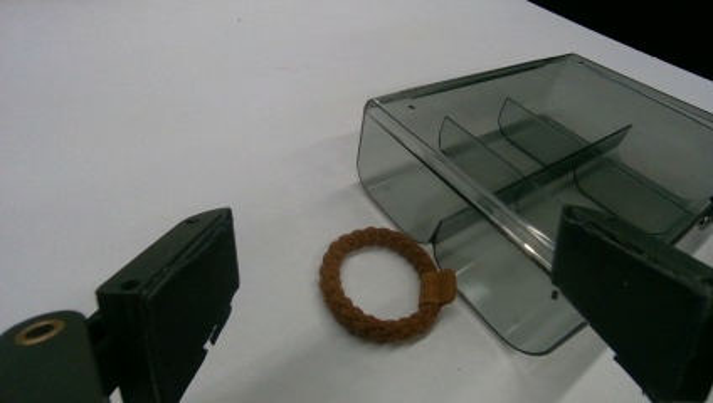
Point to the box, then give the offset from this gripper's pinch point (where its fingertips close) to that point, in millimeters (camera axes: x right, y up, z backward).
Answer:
[396, 168], offset (8, 22, -52)

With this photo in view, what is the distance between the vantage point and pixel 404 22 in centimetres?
39.1

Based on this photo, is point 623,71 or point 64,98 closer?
point 64,98

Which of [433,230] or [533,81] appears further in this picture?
[533,81]

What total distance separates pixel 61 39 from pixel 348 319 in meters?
0.302

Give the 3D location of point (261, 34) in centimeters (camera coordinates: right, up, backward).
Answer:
(-8.4, 14.8, -32.1)

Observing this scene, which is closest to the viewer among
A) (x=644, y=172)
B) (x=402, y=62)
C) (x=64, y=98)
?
(x=64, y=98)

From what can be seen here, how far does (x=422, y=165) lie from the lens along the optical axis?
149mm

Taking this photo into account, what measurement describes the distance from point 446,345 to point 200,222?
0.106 m

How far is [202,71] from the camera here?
26.3cm

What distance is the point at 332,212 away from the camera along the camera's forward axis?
18.3 centimetres

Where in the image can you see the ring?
(332, 274)

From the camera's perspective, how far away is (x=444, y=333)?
5.74 inches

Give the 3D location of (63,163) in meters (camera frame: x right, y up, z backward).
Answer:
(-0.148, 0.019, -0.182)

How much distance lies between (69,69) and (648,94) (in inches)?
14.77

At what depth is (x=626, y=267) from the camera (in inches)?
2.47

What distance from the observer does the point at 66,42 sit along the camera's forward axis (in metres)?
0.265

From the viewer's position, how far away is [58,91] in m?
0.224

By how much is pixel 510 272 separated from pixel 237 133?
0.549 feet
